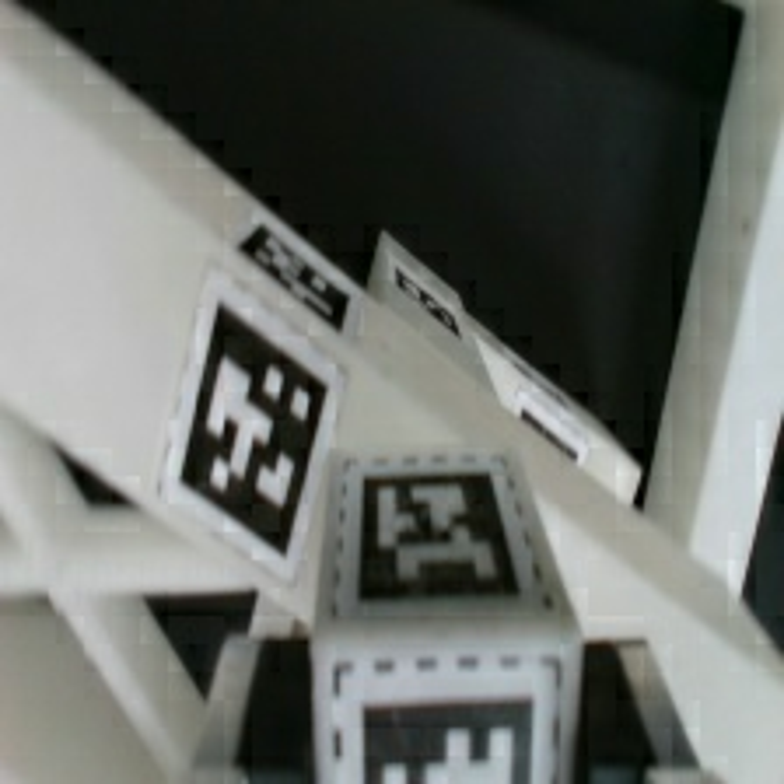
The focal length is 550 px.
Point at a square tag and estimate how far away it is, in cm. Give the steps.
Location: (253, 421)
Endpoints: (180, 409), (326, 444)
Size in pixels = sqrt((326 - 180)^2 + (444 - 409)^2) = 150 px
Actual size ≈ 3.1 cm
Distance from the camera = focal length * actual size / size in pixels = 550 * 3.1 / 150 = 11.4 cm
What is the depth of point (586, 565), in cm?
12.8
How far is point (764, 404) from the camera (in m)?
0.166
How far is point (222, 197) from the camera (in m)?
0.114
